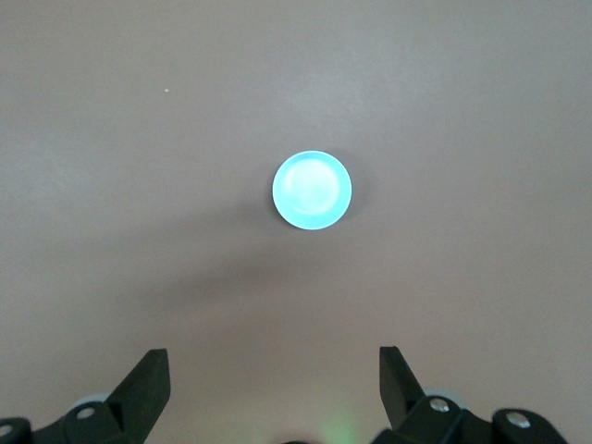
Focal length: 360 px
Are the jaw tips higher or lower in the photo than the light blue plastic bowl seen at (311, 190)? lower
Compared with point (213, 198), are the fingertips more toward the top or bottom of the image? bottom
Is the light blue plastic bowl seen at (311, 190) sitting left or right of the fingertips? right
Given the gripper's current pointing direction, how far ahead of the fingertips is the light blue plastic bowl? 426 mm
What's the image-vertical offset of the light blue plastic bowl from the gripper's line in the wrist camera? up: 65 mm
